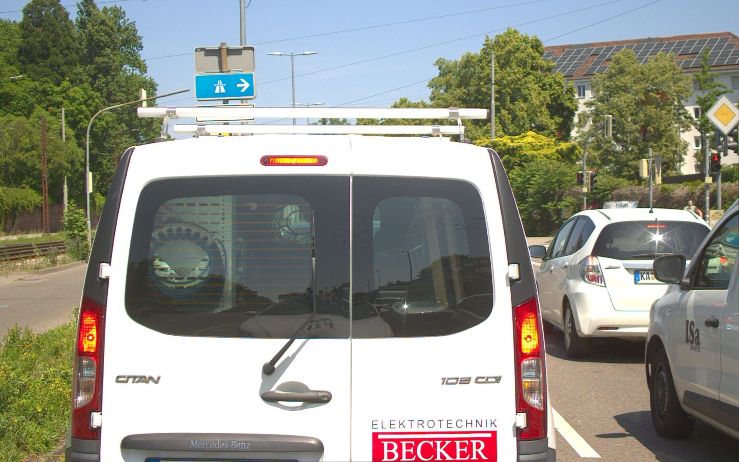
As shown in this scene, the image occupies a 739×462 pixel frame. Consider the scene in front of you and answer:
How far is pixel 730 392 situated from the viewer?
7.31 m

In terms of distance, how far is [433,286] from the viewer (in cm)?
495

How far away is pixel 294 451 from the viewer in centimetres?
436

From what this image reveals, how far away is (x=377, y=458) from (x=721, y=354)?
12.3 feet

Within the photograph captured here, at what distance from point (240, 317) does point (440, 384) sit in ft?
2.79

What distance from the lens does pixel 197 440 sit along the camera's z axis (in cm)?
440

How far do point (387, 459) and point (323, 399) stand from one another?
0.29m

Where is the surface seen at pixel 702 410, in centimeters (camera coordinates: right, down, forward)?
(196, 107, 773)

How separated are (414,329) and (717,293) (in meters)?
4.08

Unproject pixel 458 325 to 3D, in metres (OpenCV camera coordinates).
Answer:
(0.32, 0.35, 4.69)

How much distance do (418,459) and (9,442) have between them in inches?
140

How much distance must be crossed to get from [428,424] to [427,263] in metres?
0.95

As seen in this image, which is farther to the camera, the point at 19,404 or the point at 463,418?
the point at 19,404

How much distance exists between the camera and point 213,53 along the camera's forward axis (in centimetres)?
2642

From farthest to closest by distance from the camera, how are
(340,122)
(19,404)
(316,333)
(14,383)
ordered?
1. (14,383)
2. (19,404)
3. (340,122)
4. (316,333)

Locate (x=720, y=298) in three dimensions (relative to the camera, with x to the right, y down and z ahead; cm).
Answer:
(207, 42, 774)

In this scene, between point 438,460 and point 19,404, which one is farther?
point 19,404

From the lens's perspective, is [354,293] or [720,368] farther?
[720,368]

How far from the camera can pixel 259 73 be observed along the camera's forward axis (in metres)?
26.5

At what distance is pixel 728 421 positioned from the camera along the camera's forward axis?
720cm

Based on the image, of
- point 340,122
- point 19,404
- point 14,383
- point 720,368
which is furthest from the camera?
point 14,383

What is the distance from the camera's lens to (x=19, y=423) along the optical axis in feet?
24.6

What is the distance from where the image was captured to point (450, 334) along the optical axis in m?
4.47
